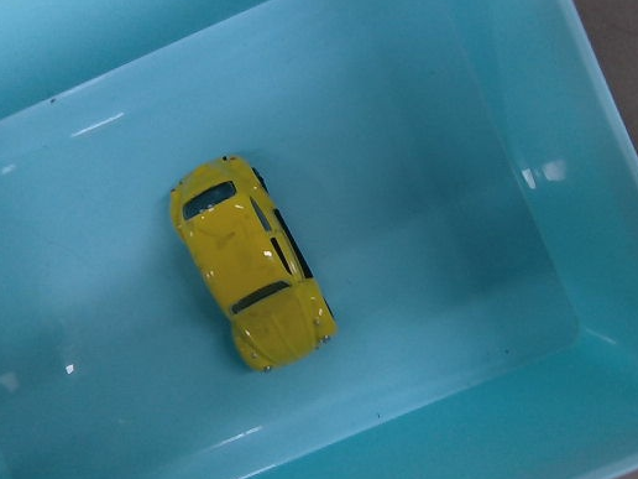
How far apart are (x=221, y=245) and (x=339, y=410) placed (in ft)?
0.353

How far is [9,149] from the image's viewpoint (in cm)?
30.0

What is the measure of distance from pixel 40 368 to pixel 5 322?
3.0 centimetres

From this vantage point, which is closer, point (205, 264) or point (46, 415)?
point (205, 264)

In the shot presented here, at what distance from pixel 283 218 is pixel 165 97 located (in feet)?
0.287

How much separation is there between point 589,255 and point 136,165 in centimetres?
22.2

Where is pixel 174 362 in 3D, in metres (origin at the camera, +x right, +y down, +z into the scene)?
(-0.075, 0.064, 0.300)

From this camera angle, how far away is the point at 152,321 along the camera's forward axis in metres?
0.300

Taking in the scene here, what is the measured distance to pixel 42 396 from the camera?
1.000 ft

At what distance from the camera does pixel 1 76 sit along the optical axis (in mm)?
259

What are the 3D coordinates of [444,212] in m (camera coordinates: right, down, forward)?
(0.064, -0.014, 0.290)

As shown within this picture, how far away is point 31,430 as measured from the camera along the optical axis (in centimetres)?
30.6

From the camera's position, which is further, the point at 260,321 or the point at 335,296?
the point at 335,296

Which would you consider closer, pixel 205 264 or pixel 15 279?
pixel 205 264

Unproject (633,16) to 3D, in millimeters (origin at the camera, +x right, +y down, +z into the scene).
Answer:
(160, -113, 284)

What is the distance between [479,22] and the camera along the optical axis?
259mm

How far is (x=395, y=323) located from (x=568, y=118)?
13.2 cm

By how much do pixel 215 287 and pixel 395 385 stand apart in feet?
0.348

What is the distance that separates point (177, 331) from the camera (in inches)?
11.81

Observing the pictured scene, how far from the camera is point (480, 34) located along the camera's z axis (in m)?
0.262

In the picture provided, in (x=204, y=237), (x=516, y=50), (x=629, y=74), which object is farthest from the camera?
(x=629, y=74)

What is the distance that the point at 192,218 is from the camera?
26.3 centimetres

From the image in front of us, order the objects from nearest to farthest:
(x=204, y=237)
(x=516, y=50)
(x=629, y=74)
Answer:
(x=516, y=50)
(x=204, y=237)
(x=629, y=74)
